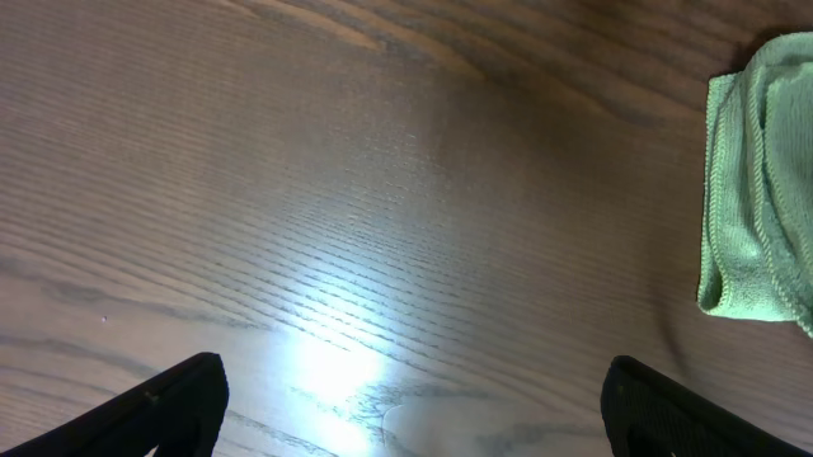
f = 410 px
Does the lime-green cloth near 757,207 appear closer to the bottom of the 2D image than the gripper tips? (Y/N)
N
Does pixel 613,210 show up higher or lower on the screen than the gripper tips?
higher
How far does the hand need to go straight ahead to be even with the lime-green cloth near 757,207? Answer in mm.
134 millimeters
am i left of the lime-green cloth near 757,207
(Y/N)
Y
